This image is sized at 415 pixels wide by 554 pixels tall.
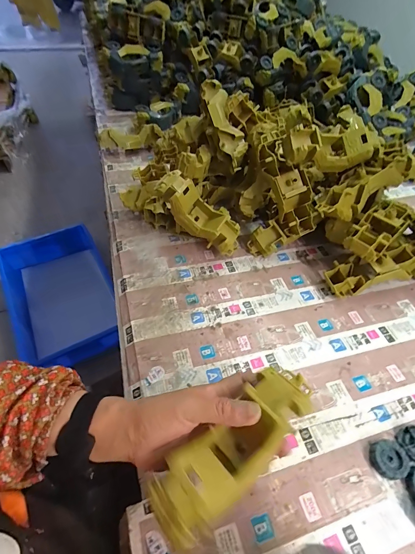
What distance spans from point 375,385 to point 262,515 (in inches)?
8.62

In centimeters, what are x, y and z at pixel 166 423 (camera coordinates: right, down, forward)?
(-3.7, 13.1, 26.6)

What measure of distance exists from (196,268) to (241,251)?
0.308 ft

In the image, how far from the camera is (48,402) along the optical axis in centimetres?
28.1

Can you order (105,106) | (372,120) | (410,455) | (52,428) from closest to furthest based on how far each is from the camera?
(52,428) → (410,455) → (372,120) → (105,106)

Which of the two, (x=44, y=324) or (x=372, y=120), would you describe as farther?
(x=44, y=324)

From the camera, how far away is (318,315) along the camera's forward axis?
1.571 feet

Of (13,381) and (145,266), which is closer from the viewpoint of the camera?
(13,381)

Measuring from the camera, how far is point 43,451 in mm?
286

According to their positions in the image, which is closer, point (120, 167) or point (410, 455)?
point (410, 455)

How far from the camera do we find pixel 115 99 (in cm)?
100.4

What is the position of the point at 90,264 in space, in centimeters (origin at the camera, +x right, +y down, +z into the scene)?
(-61.1, -6.4, 155.1)

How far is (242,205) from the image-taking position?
1.867ft

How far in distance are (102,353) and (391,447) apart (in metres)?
0.983

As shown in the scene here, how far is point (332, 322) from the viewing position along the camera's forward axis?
0.469m

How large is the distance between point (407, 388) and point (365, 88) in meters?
0.751

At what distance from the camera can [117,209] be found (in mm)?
644

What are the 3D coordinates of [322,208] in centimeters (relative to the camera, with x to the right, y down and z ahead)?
(19.1, -11.3, 49.3)

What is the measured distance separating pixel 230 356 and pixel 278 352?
0.225ft

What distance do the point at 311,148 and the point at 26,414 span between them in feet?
1.649

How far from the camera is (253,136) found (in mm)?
534

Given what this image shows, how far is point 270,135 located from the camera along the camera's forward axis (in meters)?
0.508

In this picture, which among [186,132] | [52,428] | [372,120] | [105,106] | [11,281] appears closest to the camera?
[52,428]
